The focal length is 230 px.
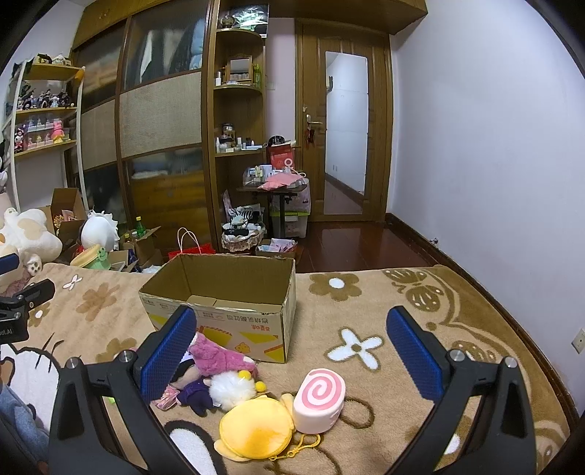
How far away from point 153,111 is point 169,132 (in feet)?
0.67

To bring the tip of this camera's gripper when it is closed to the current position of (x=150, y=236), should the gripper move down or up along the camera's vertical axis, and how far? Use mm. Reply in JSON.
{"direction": "up", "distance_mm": 71}

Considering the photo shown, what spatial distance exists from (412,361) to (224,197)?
1.55 meters

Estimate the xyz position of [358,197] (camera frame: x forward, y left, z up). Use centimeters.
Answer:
(211.6, -65.5, 44.8)

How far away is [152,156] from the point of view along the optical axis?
1286 millimetres

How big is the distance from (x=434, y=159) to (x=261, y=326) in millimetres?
1712

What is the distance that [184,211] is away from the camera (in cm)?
144.9

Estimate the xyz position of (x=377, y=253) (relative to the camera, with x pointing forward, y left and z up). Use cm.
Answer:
(163.9, -65.3, -8.0)

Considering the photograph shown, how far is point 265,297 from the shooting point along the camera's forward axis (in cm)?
43.3

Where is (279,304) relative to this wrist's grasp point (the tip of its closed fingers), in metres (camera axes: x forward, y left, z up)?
(0.307, 0.024, -0.086)

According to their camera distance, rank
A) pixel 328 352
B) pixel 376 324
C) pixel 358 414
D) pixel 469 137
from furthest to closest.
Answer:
1. pixel 469 137
2. pixel 376 324
3. pixel 328 352
4. pixel 358 414

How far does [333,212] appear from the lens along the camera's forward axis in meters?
2.16

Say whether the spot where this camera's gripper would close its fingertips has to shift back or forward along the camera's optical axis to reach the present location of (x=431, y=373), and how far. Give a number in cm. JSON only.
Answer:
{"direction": "back", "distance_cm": 7.0}

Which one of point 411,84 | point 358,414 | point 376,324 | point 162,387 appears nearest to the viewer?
point 162,387

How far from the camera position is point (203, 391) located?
0.767 feet

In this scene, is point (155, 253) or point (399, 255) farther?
point (399, 255)

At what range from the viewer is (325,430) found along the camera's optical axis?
195 millimetres

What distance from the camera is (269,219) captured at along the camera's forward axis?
67.12 inches

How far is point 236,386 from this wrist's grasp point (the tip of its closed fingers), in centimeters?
18.5

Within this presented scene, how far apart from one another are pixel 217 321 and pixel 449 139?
5.479ft

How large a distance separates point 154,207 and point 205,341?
5.002 feet

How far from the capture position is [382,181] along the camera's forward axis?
2.02m

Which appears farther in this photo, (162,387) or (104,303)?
(104,303)

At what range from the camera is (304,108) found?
1.69m

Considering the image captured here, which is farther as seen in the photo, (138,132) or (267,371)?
(138,132)

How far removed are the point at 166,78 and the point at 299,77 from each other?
1098mm

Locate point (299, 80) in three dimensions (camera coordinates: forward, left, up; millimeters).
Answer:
(1566, -68, 1383)
